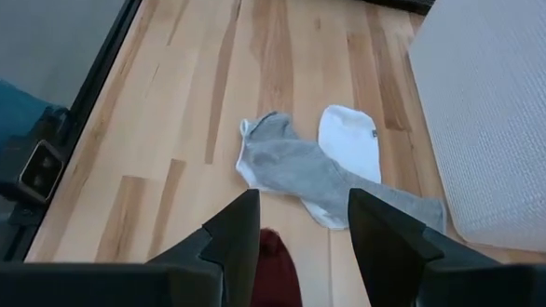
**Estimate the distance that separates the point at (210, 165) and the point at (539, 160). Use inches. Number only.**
12.0

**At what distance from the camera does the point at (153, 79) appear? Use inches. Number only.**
14.7

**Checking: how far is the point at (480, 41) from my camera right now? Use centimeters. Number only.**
33.1

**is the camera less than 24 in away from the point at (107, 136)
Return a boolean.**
True

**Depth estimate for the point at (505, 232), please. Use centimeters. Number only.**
29.8

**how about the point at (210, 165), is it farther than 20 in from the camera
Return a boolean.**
False

